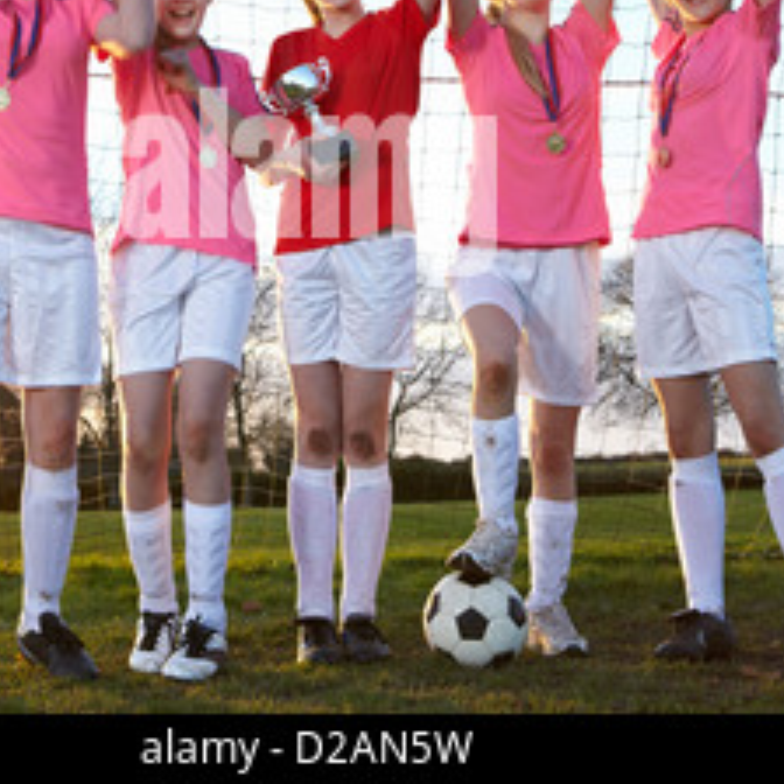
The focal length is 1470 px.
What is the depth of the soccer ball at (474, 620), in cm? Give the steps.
Opposite edges: (421, 620), (528, 620)
Actual size ≈ 29.9 cm
Apparent size = 528 - 421 = 107 px
Distance = focal length * actual size / apparent size = 1470 * 29.9 / 107 = 410.8 cm
